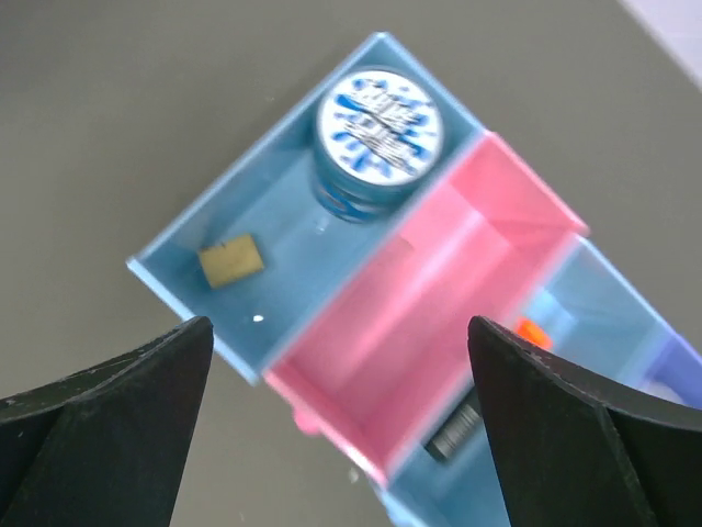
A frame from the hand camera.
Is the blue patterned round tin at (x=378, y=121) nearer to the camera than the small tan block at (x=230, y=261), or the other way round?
blue patterned round tin
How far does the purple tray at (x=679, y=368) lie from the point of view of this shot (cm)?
24.2
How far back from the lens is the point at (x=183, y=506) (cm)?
24.6
